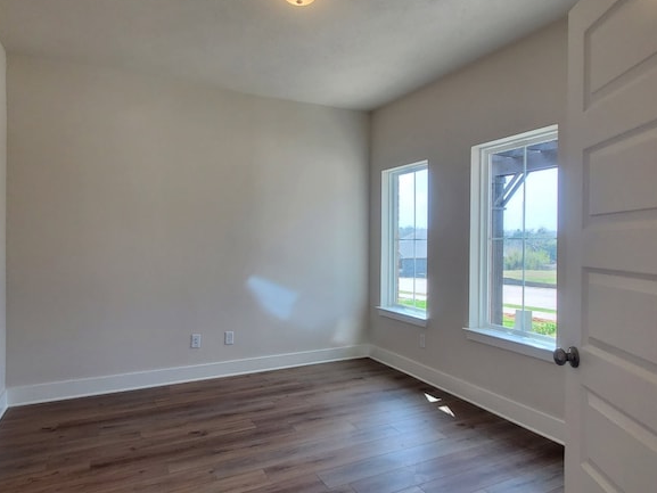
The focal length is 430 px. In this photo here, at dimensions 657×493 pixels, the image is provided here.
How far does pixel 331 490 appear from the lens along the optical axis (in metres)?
2.19

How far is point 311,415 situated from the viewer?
3.14m

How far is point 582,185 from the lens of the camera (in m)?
1.34

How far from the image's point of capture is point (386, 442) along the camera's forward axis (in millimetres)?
2698

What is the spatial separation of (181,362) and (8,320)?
133cm

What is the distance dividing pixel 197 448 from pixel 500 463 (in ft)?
5.78

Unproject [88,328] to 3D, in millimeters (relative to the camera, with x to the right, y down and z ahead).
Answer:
(-1928, 657, 3520)

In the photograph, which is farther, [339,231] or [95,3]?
[339,231]

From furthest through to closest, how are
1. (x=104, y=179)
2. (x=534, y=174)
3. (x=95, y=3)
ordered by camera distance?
(x=104, y=179)
(x=534, y=174)
(x=95, y=3)

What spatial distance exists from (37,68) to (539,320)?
4136 millimetres

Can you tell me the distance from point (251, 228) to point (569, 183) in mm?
3109

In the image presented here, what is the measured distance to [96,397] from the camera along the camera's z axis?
3.47 metres

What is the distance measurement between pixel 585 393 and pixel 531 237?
6.13 feet

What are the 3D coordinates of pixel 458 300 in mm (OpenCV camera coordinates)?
(1051, 432, 3503)

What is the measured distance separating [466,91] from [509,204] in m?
0.96

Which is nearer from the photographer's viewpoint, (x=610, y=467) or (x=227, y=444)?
(x=610, y=467)

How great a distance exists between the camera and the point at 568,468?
1440 mm

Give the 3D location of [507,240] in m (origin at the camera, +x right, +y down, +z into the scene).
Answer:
(1.33, -0.04, 3.21)

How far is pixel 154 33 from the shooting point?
2.89 meters

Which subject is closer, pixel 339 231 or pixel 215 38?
pixel 215 38

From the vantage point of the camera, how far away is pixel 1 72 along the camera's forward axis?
3114 mm

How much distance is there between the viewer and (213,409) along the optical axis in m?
3.25

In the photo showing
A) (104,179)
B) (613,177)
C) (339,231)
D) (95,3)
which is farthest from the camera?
(339,231)
